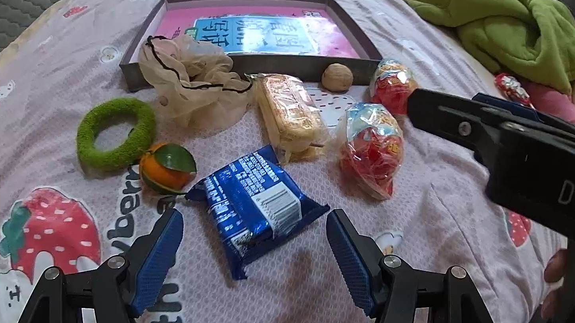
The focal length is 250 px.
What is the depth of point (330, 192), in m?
0.164
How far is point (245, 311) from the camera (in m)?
0.116
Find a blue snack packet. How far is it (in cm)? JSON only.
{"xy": [257, 208], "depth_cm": 13.1}
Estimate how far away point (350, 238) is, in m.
0.088
